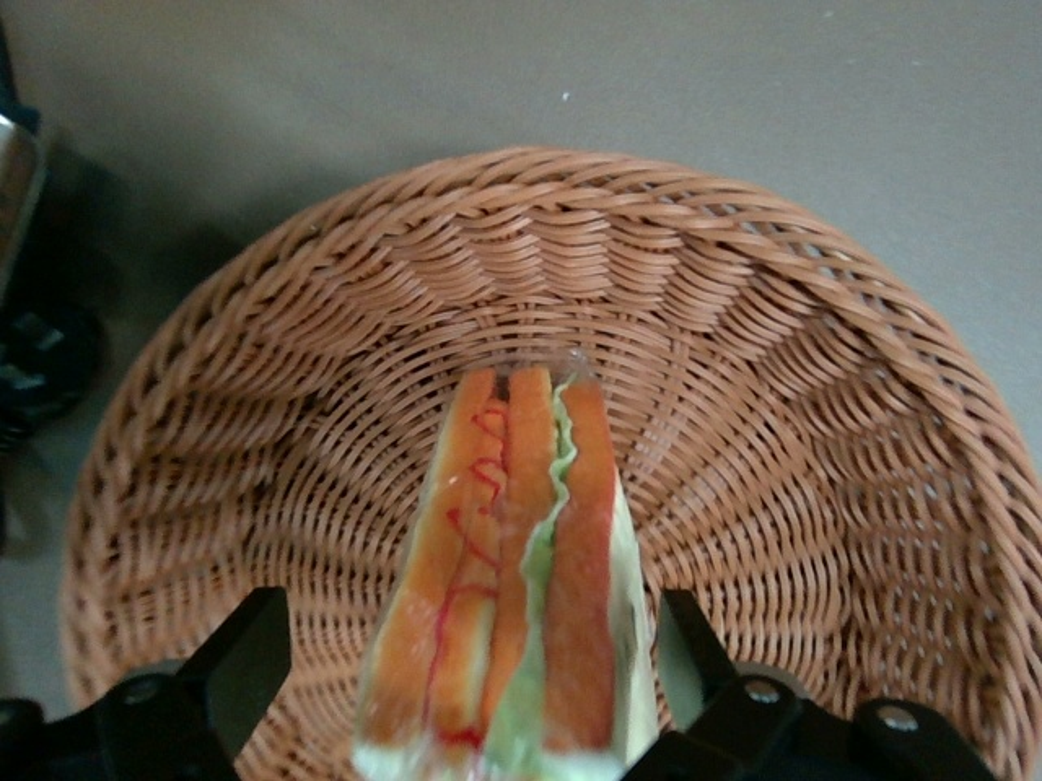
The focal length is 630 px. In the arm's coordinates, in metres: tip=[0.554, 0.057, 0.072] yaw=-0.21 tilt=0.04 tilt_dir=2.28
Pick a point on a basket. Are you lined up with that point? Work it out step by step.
Basket: at (780, 405)
Going straight down, the gripper lands at: (478, 601)
Error right in the picture ~ 0.095 m
Error up in the picture ~ 0.043 m
Picture right, in the arm's axes = (cos(yaw), sin(yaw)) = (cos(-0.21), sin(-0.21)) = (0.978, -0.208)
Picture up, in the arm's axes = (-sin(yaw), cos(yaw)) = (0.208, 0.978)
Move = error right * picture right + error up * picture up = 0.095 * (0.978, -0.208) + 0.043 * (0.208, 0.978) = (0.102, 0.022) m
New position = tip + move = (0.554, 0.057) + (0.102, 0.022) = (0.656, 0.079) m
Length of the move = sqrt(0.102**2 + 0.022**2) = 0.104 m
Lined up (within 0.02 m)? 0.104 >= 0.02, so no
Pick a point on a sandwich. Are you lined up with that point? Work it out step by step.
Sandwich: at (521, 554)
Going straight down, the gripper lands at: (478, 601)
Error right in the picture ~ 0.012 m
Error up in the picture ~ 0.023 m
Picture right, in the arm's axes = (cos(yaw), sin(yaw)) = (cos(-0.21), sin(-0.21)) = (0.978, -0.208)
Picture up, in the arm's axes = (-sin(yaw), cos(yaw)) = (0.208, 0.978)
Move = error right * picture right + error up * picture up = 0.012 * (0.978, -0.208) + 0.023 * (0.208, 0.978) = (0.017, 0.020) m
New position = tip + move = (0.554, 0.057) + (0.017, 0.020) = (0.571, 0.077) m
Length of the move = sqrt(0.017**2 + 0.020**2) = 0.026 m
Lined up (within 0.02 m)? 0.026 >= 0.02, so no
